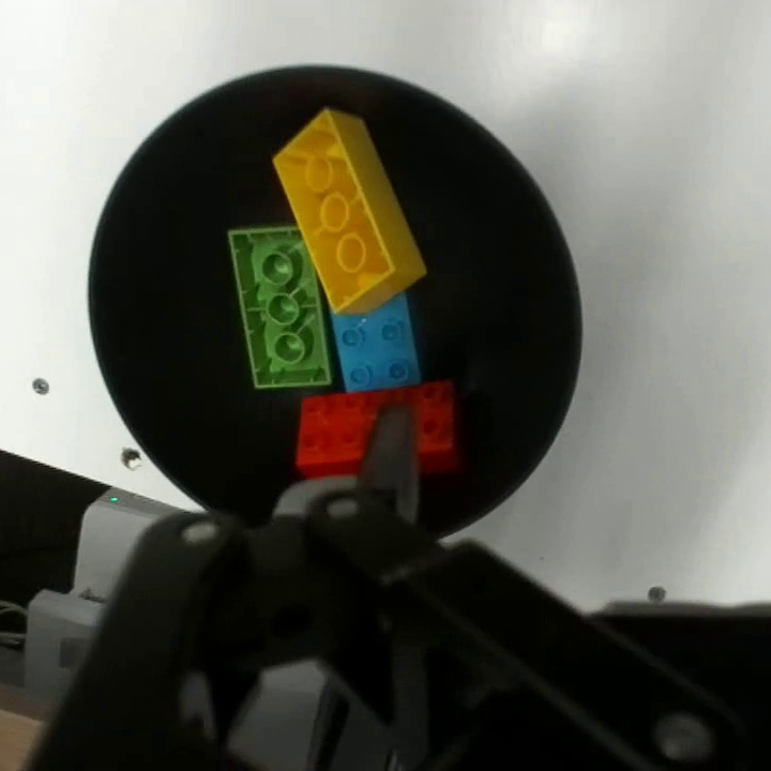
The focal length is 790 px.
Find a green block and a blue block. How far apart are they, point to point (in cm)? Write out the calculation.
Green block: at (282, 307), depth ≈ 31.1 cm
Blue block: at (376, 349), depth ≈ 31.1 cm
Offset in the image plane ≈ 4.1 cm
Depth offset = 31.1 − 31.1 = 0.0 cm
Distance = √(offset in the image plane² + depth offset²) = √(4.1² + 0.0²) = 4.1 cm
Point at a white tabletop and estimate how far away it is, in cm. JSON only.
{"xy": [713, 267], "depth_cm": 31.3}
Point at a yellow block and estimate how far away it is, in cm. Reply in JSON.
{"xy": [354, 214], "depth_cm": 26.6}
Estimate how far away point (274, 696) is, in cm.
102.5
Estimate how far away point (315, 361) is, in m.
0.322
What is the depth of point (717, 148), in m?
0.299
